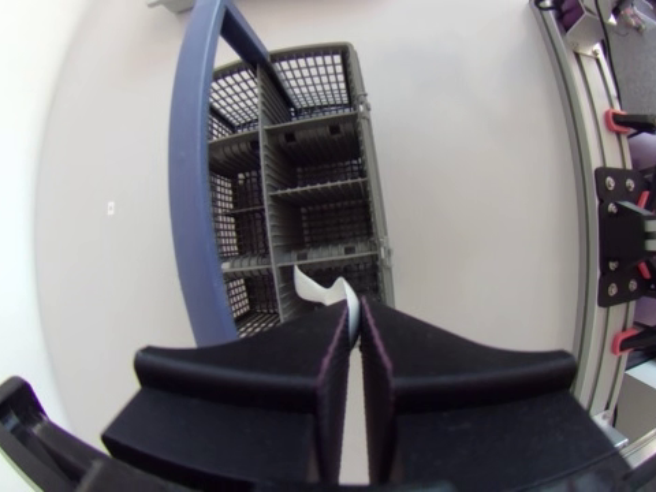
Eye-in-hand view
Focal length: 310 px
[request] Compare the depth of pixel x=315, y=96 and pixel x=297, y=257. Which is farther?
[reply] pixel x=315, y=96
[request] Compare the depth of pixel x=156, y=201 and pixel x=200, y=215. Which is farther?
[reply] pixel x=156, y=201
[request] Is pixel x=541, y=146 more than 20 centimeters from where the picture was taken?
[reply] yep
